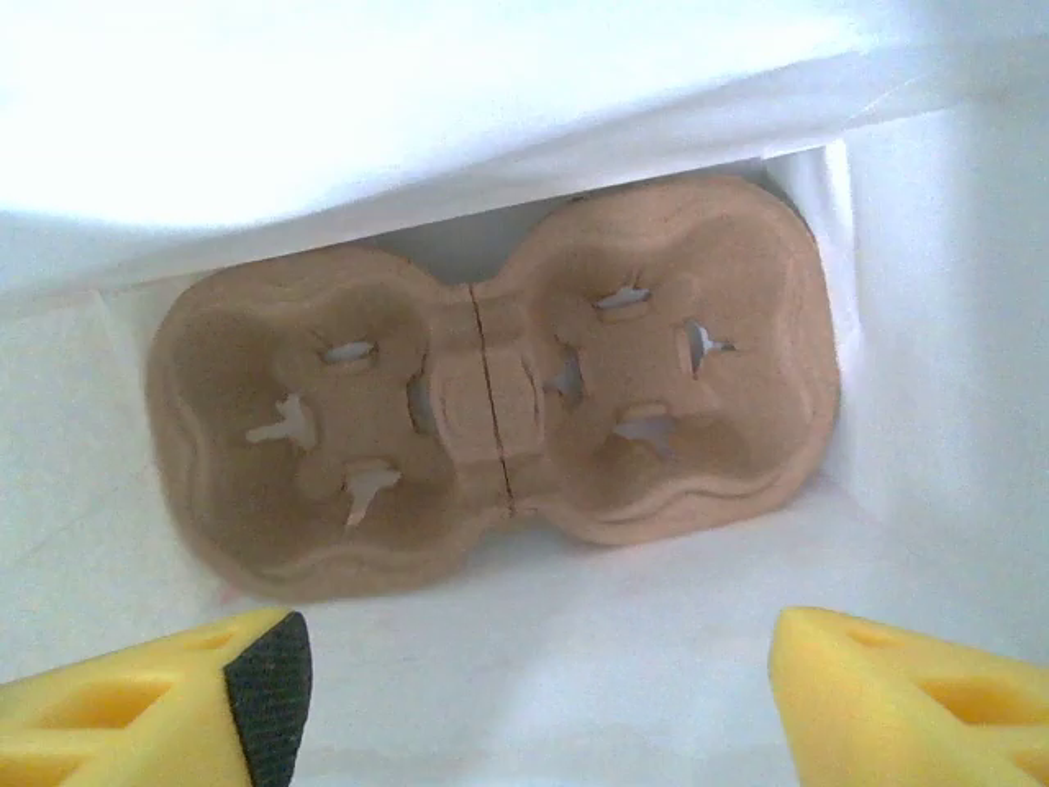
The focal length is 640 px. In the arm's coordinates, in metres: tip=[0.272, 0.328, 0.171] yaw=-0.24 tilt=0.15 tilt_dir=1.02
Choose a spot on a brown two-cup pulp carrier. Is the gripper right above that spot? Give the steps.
Brown two-cup pulp carrier: at (492, 386)
Where the gripper would land: (517, 402)
Gap right in the image ≈ -0.007 m
Gap up in the image ≈ 0.004 m
Image right, in the arm's axes = (cos(yaw), sin(yaw)) = (cos(-0.24), sin(-0.24)) = (0.971, -0.238)
Image up, in the arm's axes = (-sin(yaw), cos(yaw)) = (0.238, 0.971)
Move = gap right · image right + gap up · image up = -0.007 · (0.971, -0.238) + 0.004 · (0.238, 0.971) = (-0.006, 0.006) m
New position = tip + move = (0.272, 0.328) + (-0.006, 0.006) = (0.266, 0.334) m
Length of the move = √((-0.006)² + 0.006²) = 0.008 m
Lined up (within 0.02 m)? 0.008 < 0.02, so yes
